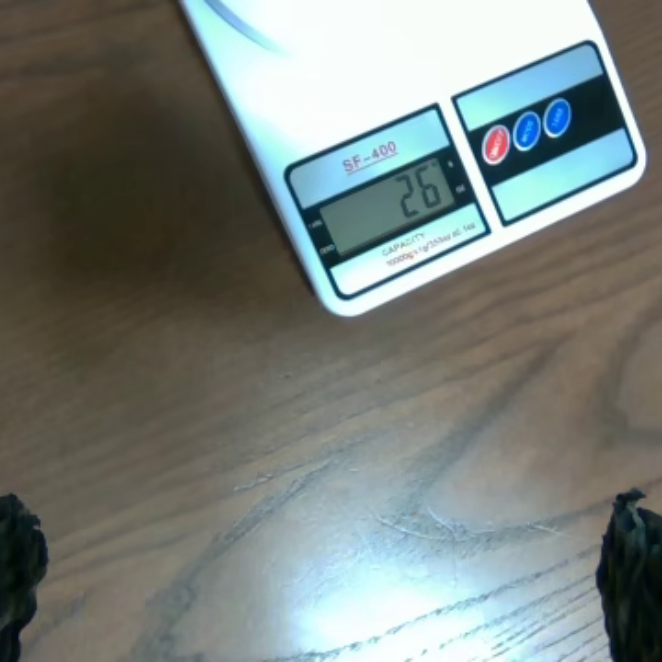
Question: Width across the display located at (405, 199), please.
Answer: 2.0 cm

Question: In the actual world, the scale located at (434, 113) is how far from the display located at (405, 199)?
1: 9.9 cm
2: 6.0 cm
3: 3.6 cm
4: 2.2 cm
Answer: 3

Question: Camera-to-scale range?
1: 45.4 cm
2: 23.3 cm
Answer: 2

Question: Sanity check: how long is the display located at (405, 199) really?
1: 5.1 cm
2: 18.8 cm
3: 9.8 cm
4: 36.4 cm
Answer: 1

